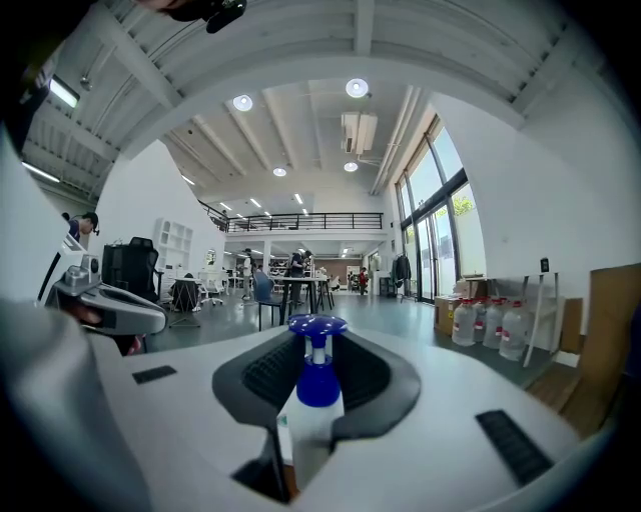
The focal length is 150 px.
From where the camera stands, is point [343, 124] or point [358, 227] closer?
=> Point [343, 124]
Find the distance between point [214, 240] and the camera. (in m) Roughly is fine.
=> 4.5m
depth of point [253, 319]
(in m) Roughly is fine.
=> 2.4m
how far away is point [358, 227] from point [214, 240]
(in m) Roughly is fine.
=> 5.6m
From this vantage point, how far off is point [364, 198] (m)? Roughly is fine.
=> 6.5m
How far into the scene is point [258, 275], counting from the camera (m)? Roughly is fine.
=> 2.0m
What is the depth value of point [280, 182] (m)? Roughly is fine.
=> 6.9m
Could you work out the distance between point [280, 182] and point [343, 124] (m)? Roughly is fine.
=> 4.2m
